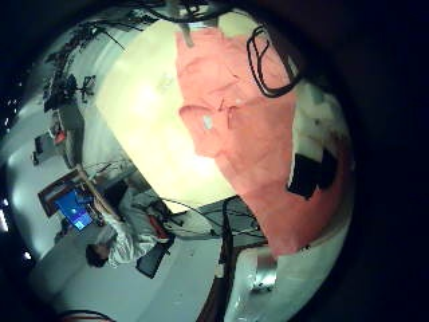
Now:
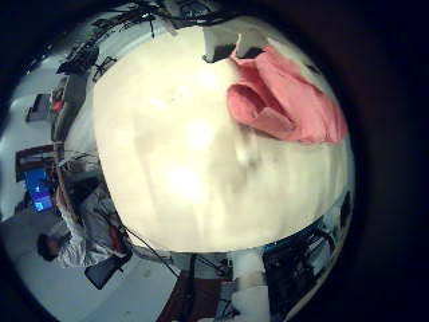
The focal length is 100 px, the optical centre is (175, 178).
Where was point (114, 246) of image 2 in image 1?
[157, 232]
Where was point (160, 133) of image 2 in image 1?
[167, 115]
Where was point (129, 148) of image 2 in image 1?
[149, 134]
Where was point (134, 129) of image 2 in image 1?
[148, 119]
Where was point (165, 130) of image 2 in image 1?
[170, 111]
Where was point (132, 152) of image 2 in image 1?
[152, 136]
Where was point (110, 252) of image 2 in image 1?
[155, 239]
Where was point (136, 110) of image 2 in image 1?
[144, 106]
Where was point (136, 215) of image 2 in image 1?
[169, 183]
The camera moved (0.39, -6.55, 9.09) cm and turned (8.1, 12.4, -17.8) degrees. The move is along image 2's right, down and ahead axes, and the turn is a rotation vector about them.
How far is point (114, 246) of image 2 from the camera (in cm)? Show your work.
Match in image 1: (157, 232)
Lens distortion: too large to triangulate
Estimated depth ≈ 84.7 cm
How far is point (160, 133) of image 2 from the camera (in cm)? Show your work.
Match in image 1: (167, 115)
Lens distortion: too large to triangulate
Estimated depth ≈ 21.9 cm
